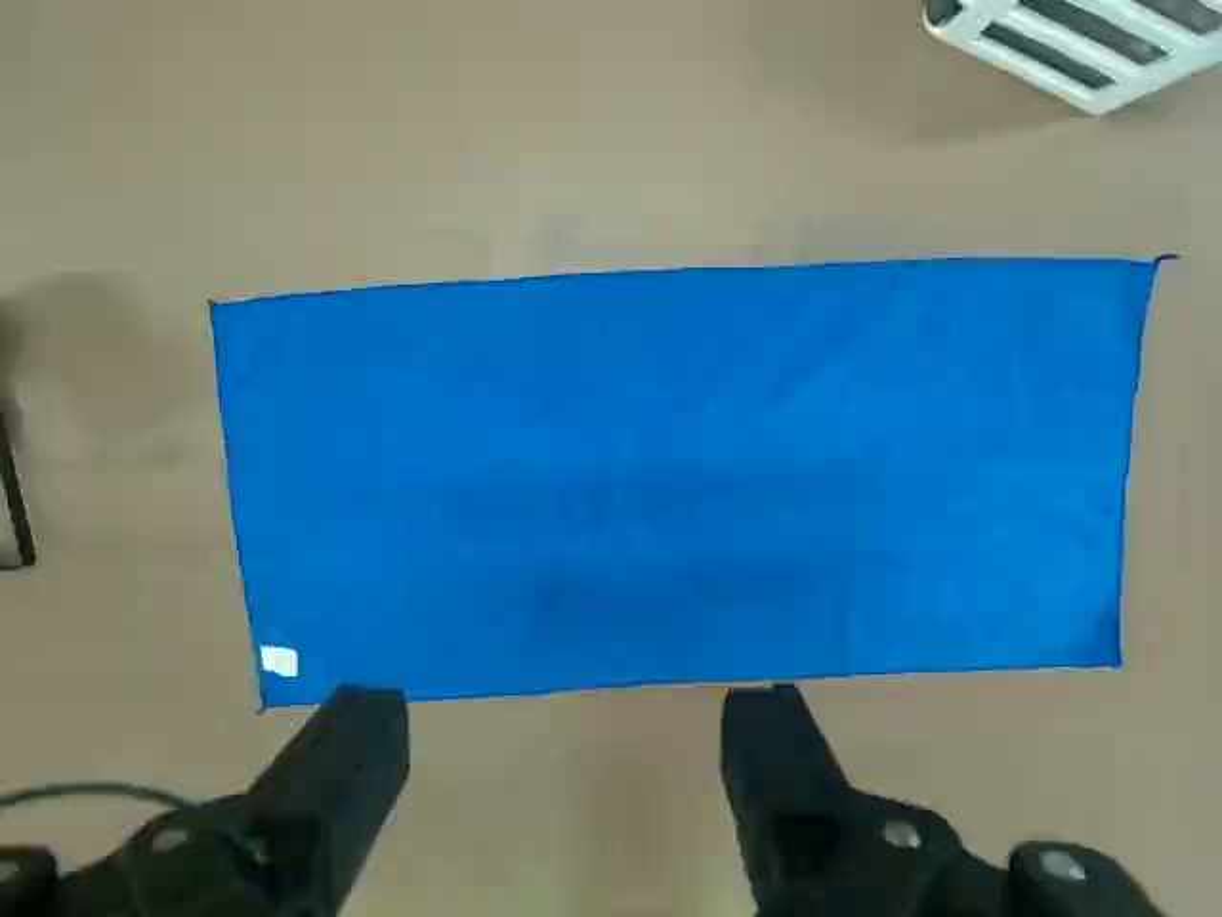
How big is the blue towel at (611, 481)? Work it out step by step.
True size ≈ 73.4 cm
Edges: (231, 500), (1127, 456)
Size in the image = √((1127 - 231)² + (500 - 456)²) = 897 px
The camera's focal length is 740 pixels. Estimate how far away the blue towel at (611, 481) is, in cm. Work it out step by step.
Depth = focal length × true size / size in the image = 740 × 73.4 / 897 = 60.6 cm
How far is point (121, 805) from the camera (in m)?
0.650
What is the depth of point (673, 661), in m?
0.623
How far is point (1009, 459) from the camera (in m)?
0.596
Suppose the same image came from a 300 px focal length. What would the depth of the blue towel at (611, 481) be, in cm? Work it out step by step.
Depth = focal length × true size / size in the image = 300 × 73.4 / 897 = 24.5 cm
